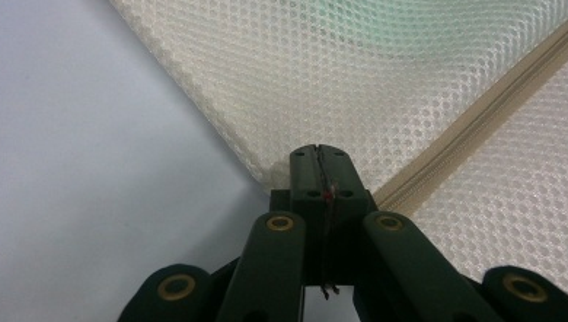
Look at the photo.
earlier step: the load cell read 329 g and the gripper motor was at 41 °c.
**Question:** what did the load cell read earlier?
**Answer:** 329 g

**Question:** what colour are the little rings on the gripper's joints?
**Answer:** gold or brass

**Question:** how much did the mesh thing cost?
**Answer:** i can't tell its price from the photo.

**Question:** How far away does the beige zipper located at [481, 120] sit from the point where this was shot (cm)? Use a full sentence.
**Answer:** The beige zipper located at [481, 120] lies at roughly 13.2 centimeters from the camera.

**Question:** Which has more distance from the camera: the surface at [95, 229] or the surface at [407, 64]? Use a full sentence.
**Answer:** Of the surface at [407, 64] and the surface at [95, 229], the one farther from the camera is the surface at [407, 64].

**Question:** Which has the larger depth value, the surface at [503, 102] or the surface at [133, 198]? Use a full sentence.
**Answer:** Between the surface at [503, 102] and the surface at [133, 198], the greater distance from the camera belongs to the surface at [503, 102].

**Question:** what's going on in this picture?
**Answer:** a dark gripper is right over the corner of a mesh fabric item with a zip, lying on a plain pale surface.

